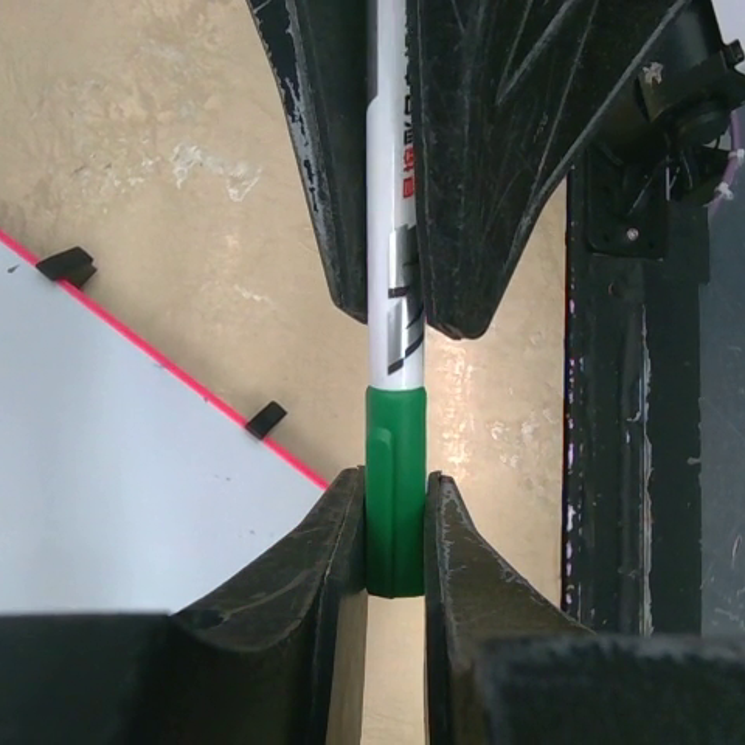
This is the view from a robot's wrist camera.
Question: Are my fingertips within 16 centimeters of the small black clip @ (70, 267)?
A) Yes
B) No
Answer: B) No

